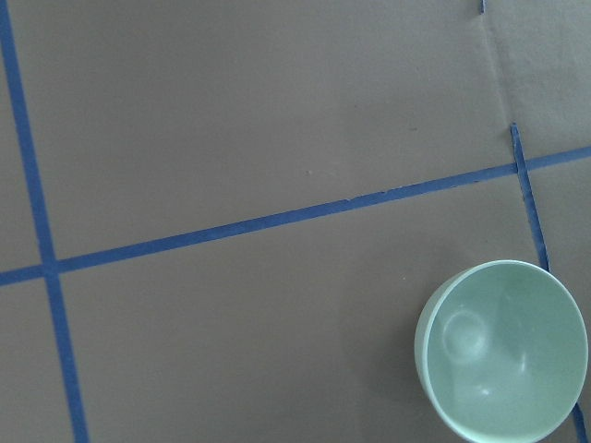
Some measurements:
Input: Compare the depth of pixel [91, 357] and pixel [431, 192]; which is closer to the camera?
A. pixel [91, 357]
B. pixel [431, 192]
Output: A. pixel [91, 357]
Input: Compare the depth of pixel [133, 44] and pixel [538, 111]; which is closer to the camera?
A. pixel [133, 44]
B. pixel [538, 111]
Output: A. pixel [133, 44]
Input: Please report the distance between the lens and pixel [382, 347].
A. 27.1 inches
B. 6.7 inches
C. 13.5 inches
D. 3.3 inches
Output: C. 13.5 inches
Input: i need the depth for pixel [344, 166]
A. 13.5 inches
B. 4.2 inches
C. 6.2 inches
D. 9.2 inches
Output: A. 13.5 inches
Input: Please estimate how far pixel [382, 347] lies from pixel [91, 357].
A. 4.2 inches
B. 2.1 inches
C. 8.5 inches
Output: C. 8.5 inches
Input: depth from camera for pixel [251, 15]
A. 6.5 inches
B. 13.2 inches
Output: B. 13.2 inches
